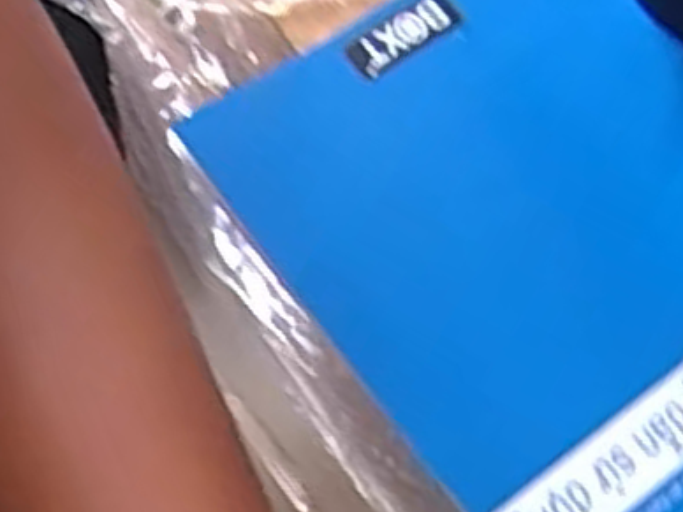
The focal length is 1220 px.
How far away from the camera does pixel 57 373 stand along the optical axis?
0.267 meters

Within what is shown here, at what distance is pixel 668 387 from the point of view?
0.984 feet

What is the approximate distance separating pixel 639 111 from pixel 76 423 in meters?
0.171

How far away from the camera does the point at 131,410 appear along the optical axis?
268 millimetres

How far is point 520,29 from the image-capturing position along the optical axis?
13.35 inches

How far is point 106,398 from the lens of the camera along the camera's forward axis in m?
0.267

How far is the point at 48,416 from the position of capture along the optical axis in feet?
0.860

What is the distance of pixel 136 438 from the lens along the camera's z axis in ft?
0.867

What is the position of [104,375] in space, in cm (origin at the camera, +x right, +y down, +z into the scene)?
(-5.2, 2.7, 27.0)

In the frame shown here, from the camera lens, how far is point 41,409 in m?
0.263

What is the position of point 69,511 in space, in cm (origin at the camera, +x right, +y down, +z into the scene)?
(-5.7, 5.4, 25.4)

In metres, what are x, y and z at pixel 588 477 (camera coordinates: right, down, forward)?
(0.059, 0.053, 0.289)

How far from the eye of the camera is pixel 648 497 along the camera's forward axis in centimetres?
28.9
